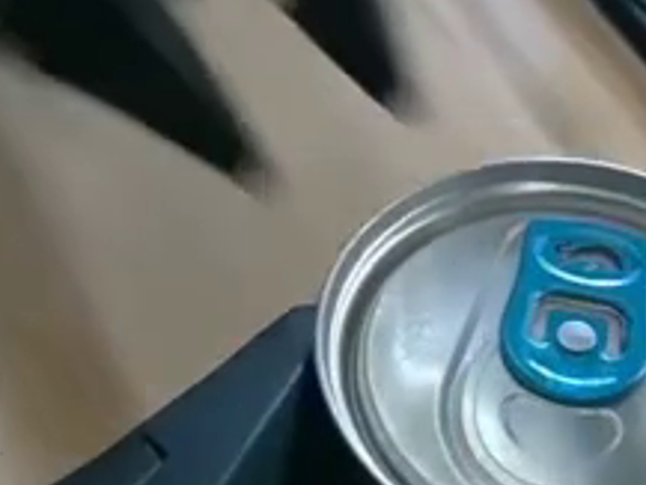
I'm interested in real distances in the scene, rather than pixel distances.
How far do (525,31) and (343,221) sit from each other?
0.195 meters

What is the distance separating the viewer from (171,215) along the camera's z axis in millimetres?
402

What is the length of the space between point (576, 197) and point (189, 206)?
0.311m

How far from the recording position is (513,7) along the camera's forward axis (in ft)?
1.805

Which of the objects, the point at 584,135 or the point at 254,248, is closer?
the point at 254,248

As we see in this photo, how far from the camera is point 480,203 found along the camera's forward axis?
4.17 inches

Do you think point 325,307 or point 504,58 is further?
point 504,58

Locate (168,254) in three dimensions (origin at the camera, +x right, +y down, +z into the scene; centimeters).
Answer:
(-5.7, 0.4, 38.9)

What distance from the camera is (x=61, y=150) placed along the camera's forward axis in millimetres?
415

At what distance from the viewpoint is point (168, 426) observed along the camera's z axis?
78 millimetres

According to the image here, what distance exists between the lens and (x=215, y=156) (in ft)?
0.962

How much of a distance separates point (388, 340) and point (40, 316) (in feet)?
0.936

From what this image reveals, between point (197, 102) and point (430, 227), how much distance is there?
0.615ft

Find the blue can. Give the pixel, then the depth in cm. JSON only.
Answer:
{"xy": [576, 361], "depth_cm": 9.1}

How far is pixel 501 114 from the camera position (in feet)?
1.578

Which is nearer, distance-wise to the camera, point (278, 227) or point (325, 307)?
point (325, 307)

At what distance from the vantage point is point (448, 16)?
1.740ft

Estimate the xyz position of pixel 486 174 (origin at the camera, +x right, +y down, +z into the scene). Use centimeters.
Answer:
(1.9, -0.8, 10.8)
